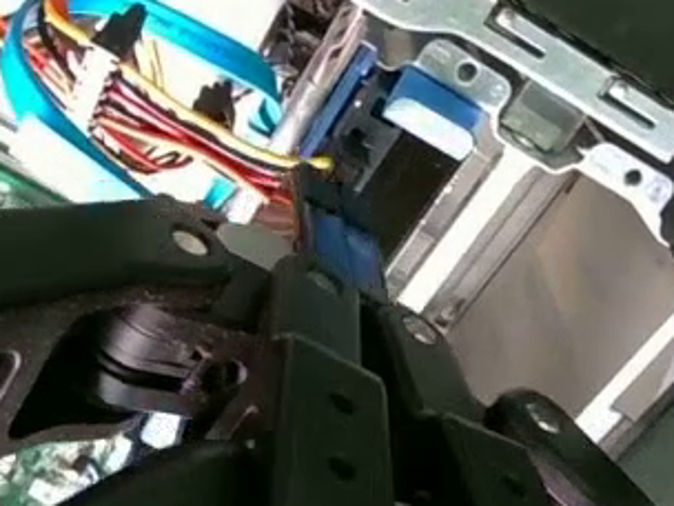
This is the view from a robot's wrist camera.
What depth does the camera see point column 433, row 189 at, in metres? 0.170 metres
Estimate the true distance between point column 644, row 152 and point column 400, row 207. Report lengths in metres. 0.044 metres
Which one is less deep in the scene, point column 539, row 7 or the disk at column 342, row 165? Point column 539, row 7
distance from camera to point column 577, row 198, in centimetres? 29.7 centimetres
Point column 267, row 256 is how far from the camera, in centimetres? 13.2 centimetres
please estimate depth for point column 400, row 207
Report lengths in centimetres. 17.2 centimetres
